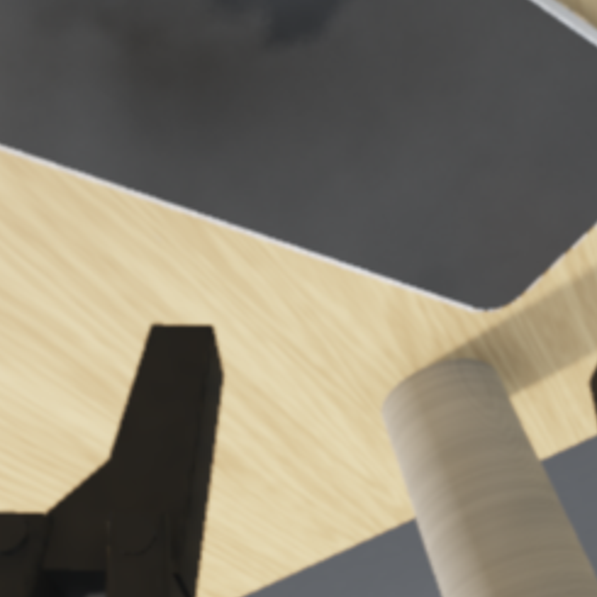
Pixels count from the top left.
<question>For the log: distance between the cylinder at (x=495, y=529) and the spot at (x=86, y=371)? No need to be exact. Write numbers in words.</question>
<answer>five inches</answer>
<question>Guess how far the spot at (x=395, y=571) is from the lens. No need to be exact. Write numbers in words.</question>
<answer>one hundred eight inches</answer>
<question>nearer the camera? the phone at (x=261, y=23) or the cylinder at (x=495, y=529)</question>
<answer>the phone</answer>
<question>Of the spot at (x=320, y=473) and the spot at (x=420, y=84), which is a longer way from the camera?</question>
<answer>the spot at (x=320, y=473)</answer>
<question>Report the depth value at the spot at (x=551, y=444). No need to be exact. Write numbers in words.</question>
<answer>twelve inches</answer>
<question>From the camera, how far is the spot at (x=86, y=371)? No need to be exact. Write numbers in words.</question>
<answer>eight inches</answer>
